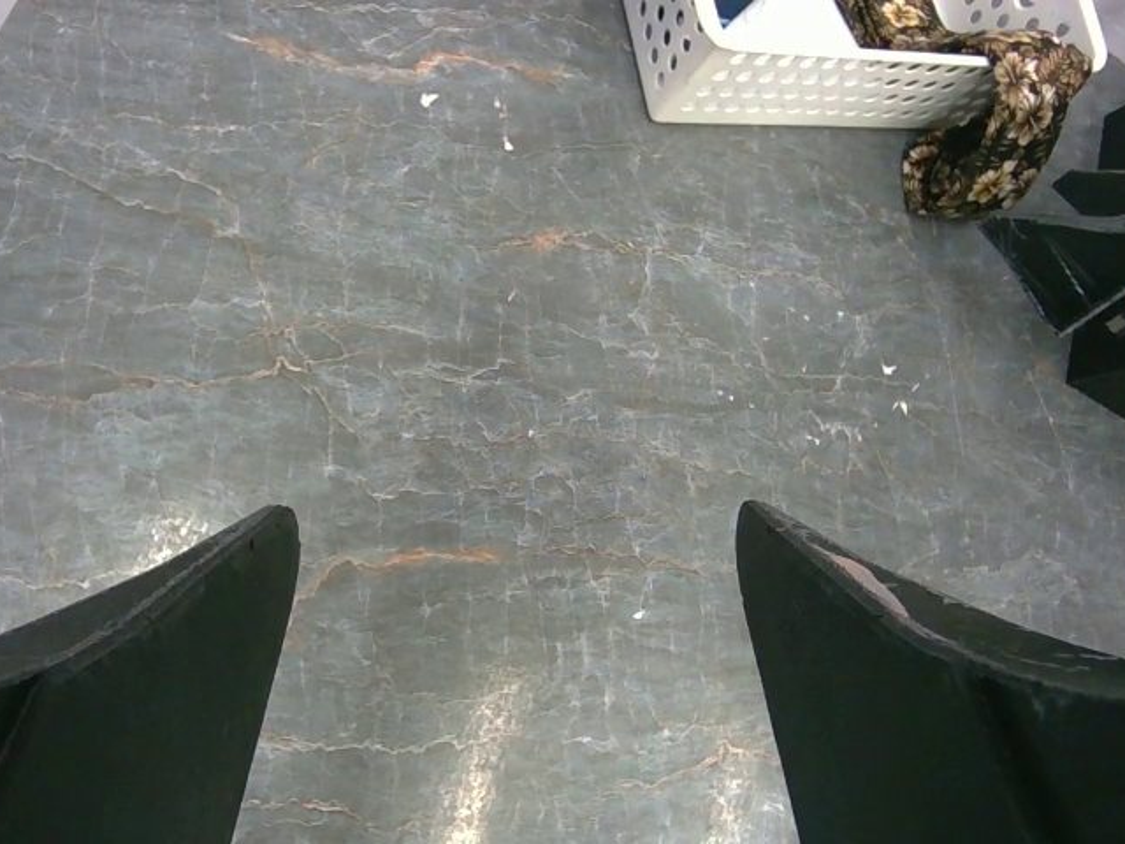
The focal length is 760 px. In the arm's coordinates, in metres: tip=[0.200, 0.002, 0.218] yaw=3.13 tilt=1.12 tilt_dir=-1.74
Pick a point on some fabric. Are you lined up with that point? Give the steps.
Fabric: at (974, 162)
Where the gripper would land if it went straight down: (373, 561)
Error right in the image ≈ 0.339 m
Error up in the image ≈ 0.232 m
Image right, in the arm's axes = (cos(yaw), sin(yaw)) = (cos(3.13), sin(3.13)) = (-1.000, 0.012)
Image up, in the arm's axes = (-sin(yaw), cos(yaw)) = (-0.012, -1.000)
Move = error right × image right + error up × image up = 0.339 × (-1.000, 0.012) + 0.232 × (-0.012, -1.000) = (-0.342, -0.228) m
Target = tip + move = (0.200, 0.002) + (-0.342, -0.228) = (-0.142, -0.226) m
Distance to move = √((-0.342)² + (-0.228)²) = 0.411 m
Lined up (within 0.02 m)? 0.411 ≥ 0.02, so no
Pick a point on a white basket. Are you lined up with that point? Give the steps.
White basket: at (777, 71)
Where the gripper would land if it went straight down: (373, 561)
Error right in the image ≈ 0.196 m
Error up in the image ≈ 0.254 m
Image right, in the arm's axes = (cos(yaw), sin(yaw)) = (cos(3.13), sin(3.13)) = (-1.000, 0.012)
Image up, in the arm's axes = (-sin(yaw), cos(yaw)) = (-0.012, -1.000)
Move = error right × image right + error up × image up = 0.196 × (-1.000, 0.012) + 0.254 × (-0.012, -1.000) = (-0.199, -0.252) m
Target = tip + move = (0.200, 0.002) + (-0.199, -0.252) = (0.001, -0.250) m
Distance to move = √((-0.199)² + (-0.252)²) = 0.321 m
Lined up (within 0.02 m)? 0.321 ≥ 0.02, so no
